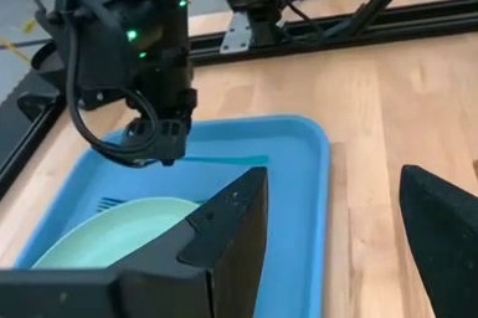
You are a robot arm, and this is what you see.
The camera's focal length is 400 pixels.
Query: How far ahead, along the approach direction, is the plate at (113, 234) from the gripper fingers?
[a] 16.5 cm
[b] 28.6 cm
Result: b
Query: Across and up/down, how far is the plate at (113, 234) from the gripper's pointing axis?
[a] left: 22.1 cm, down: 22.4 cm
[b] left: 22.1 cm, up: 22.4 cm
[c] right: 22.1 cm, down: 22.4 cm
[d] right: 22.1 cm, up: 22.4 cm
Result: a
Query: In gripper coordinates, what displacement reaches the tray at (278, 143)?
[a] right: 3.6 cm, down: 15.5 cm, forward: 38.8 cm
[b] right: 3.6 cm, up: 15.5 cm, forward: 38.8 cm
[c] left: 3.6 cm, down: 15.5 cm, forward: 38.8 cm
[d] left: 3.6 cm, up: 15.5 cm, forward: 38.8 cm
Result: c
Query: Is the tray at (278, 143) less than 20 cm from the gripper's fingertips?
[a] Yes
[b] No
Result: b
